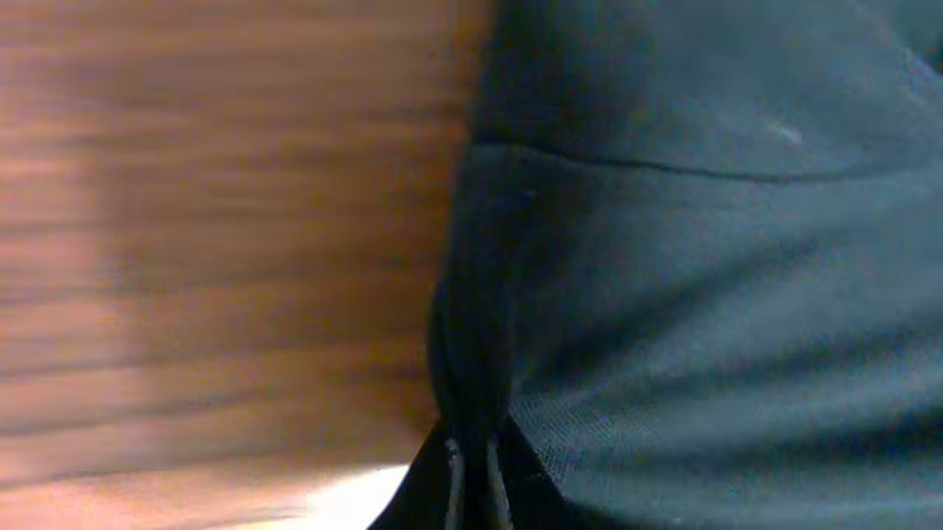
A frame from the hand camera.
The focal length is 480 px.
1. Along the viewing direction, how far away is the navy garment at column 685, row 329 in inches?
About 4.2 in
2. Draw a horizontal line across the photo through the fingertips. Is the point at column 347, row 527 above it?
No
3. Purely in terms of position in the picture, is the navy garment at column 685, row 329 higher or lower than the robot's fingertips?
Higher
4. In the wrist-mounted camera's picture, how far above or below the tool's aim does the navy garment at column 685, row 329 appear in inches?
Up by 0.5 in
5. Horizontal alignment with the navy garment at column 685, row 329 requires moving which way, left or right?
Right
